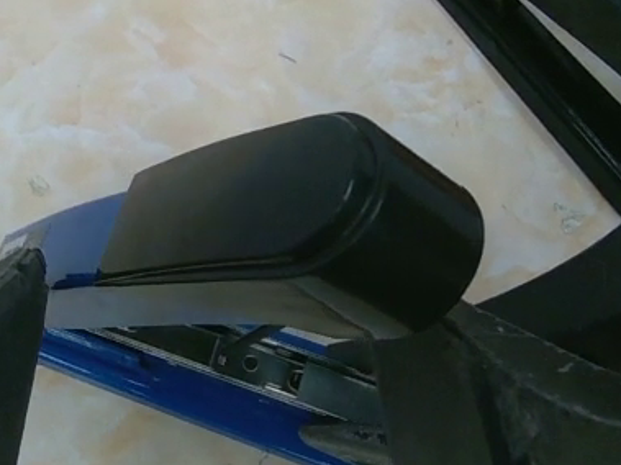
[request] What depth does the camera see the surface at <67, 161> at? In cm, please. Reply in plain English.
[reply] Approximately 23.7 centimeters.
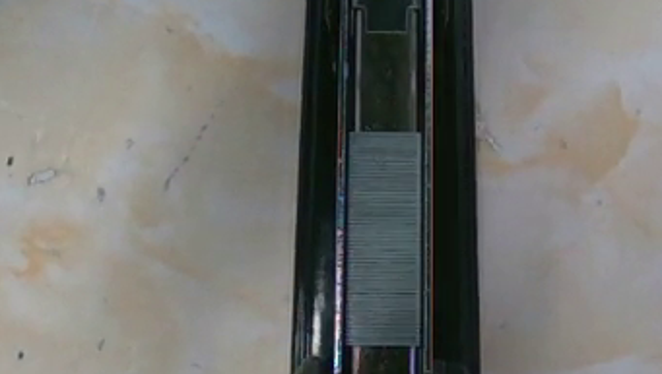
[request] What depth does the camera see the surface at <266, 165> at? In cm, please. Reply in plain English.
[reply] Approximately 17.3 centimeters.
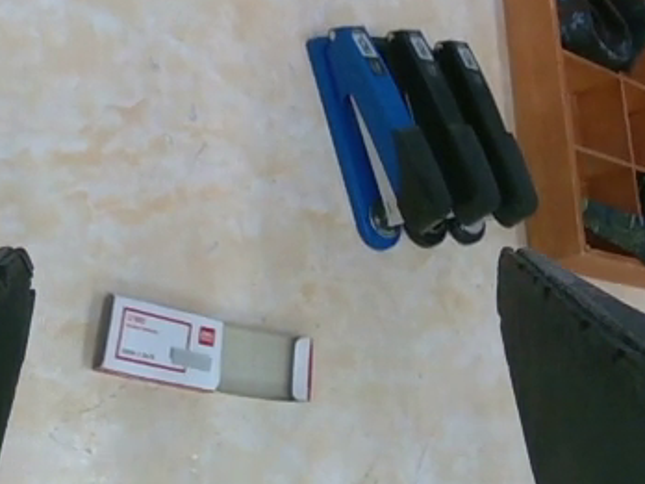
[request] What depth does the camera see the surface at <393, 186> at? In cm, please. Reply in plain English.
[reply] Approximately 52.3 centimeters.
